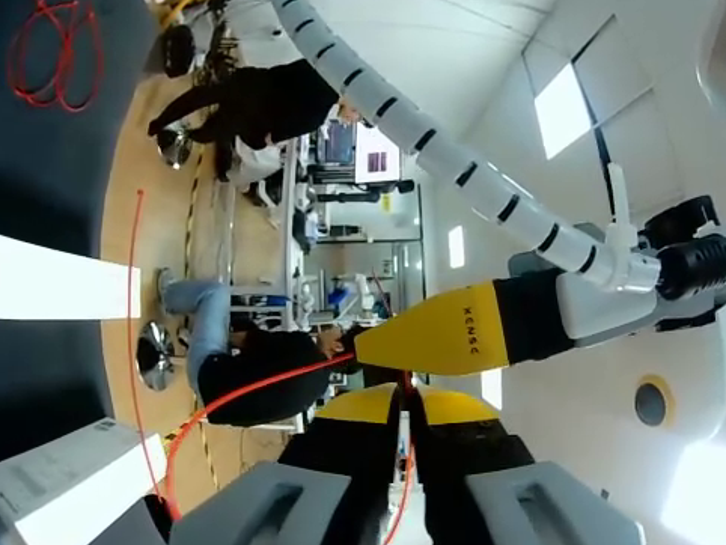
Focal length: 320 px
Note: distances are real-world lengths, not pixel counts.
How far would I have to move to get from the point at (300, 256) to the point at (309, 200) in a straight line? 0.38 meters
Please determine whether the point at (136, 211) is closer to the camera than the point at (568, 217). Yes
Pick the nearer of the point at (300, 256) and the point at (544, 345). The point at (544, 345)
